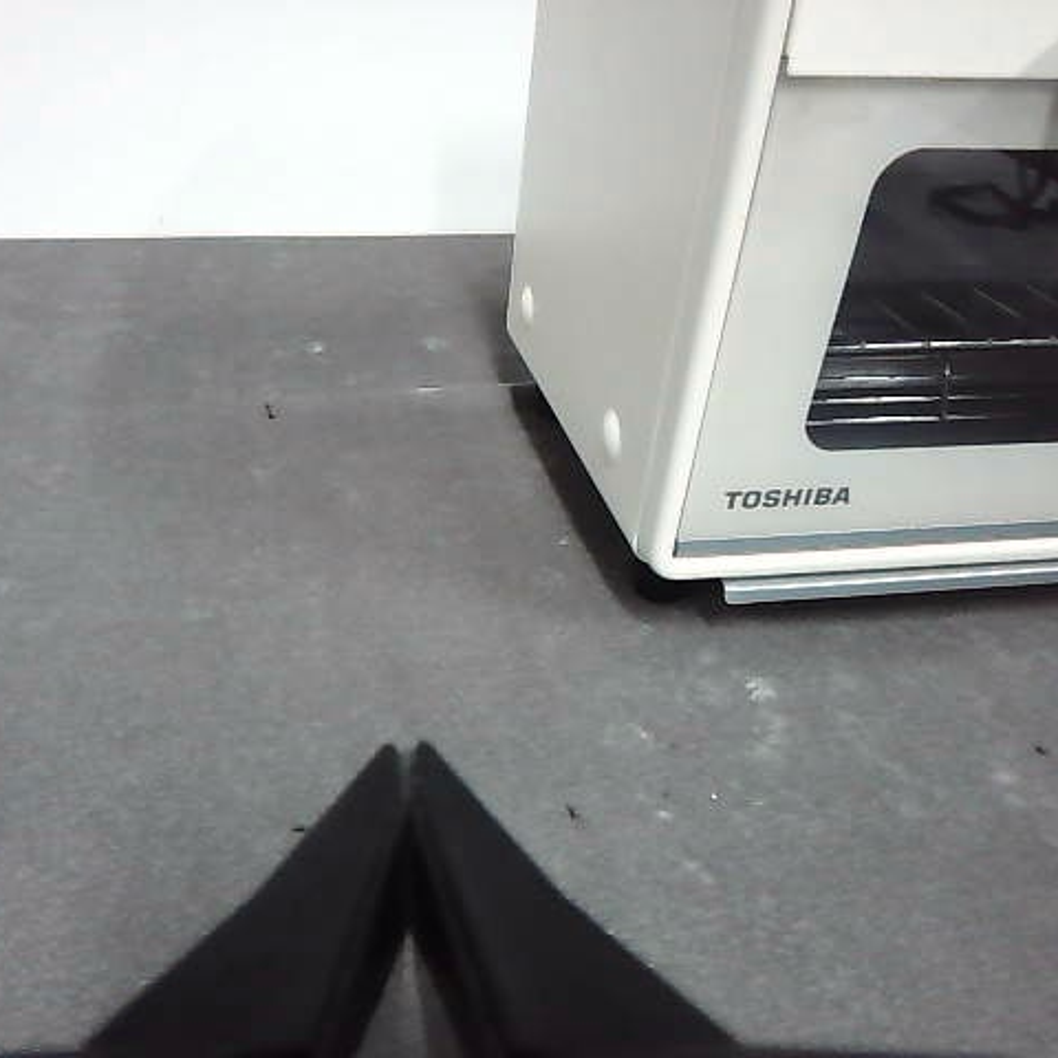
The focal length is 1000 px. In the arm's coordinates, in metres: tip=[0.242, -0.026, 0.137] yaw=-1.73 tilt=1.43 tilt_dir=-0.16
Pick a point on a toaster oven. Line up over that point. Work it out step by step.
Toaster oven: pixel (805, 276)
Where the gripper would land: below the image
Error right in the image ≈ 0.107 m
Error up in the image ≈ 0.175 m
Image right, in the arm's axes = (cos(yaw), sin(yaw)) = (cos(-1.73), sin(-1.73)) = (-0.159, -0.987)
Image up, in the arm's axes = (-sin(yaw), cos(yaw)) = (0.987, -0.159)
Move = error right * image right + error up * image up = 0.107 * (-0.159, -0.987) + 0.175 * (0.987, -0.159) = (0.156, -0.133) m
New position = tip + move = (0.242, -0.026) + (0.156, -0.133) = (0.398, -0.159) m
Length of the move = sqrt(0.156^2 + (-0.133)^2) = 0.205 m
Lined up already (within 0.02 m)? 0.205 >= 0.02, so no
